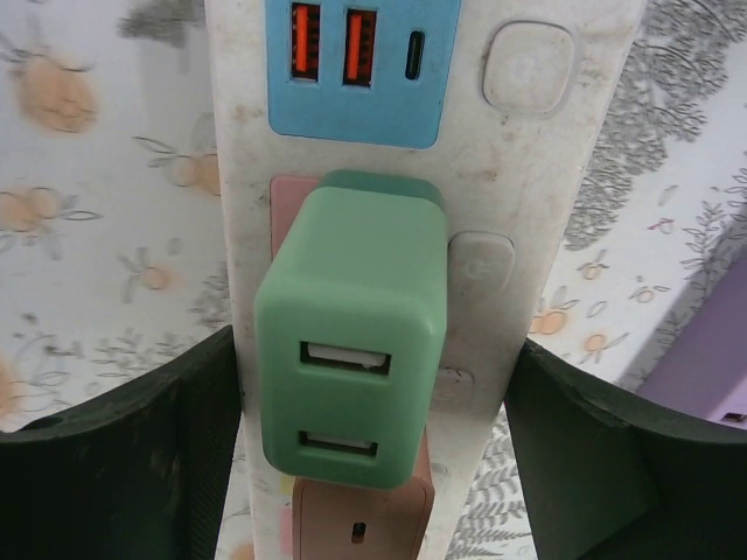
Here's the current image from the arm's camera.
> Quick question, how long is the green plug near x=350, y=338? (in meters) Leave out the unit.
0.050
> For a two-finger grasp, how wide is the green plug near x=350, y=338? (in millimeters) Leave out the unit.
25
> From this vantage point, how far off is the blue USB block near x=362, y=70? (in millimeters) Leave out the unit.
85
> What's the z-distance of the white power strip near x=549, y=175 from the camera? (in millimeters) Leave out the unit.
93
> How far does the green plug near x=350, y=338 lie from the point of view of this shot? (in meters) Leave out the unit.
0.059
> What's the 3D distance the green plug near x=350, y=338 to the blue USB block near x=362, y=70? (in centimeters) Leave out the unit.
5.3
